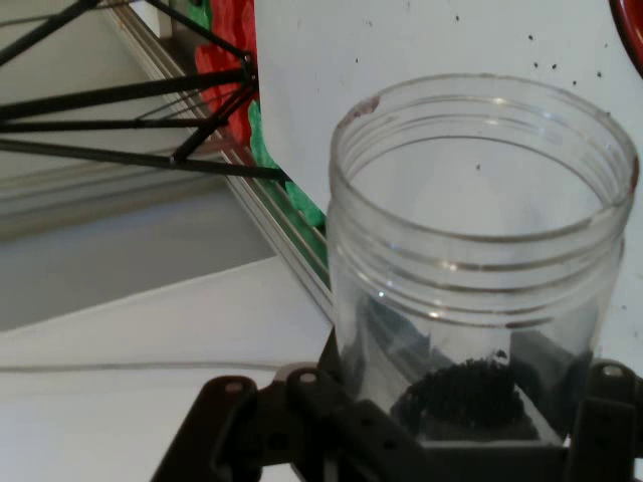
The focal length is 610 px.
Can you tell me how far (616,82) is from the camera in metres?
0.305

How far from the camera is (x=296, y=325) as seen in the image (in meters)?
0.844

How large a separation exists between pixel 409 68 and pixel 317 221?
435 millimetres

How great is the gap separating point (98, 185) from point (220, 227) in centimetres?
22.4

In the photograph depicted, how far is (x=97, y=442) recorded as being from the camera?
694 millimetres

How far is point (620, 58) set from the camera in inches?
11.77

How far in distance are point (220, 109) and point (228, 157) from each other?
0.250 meters

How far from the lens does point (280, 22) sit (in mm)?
670

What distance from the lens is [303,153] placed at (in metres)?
0.706

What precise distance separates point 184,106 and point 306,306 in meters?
0.650

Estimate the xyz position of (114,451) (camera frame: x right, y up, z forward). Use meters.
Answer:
(-0.232, -0.235, 0.684)

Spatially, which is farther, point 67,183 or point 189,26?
point 67,183

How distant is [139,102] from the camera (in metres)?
1.406

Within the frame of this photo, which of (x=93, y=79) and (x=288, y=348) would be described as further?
(x=93, y=79)

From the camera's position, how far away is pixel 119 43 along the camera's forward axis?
1935mm

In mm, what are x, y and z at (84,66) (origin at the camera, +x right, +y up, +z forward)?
(-691, 510, 1791)

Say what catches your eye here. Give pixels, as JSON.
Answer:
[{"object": "jar", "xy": [472, 271]}]

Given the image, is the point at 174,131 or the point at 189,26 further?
the point at 174,131
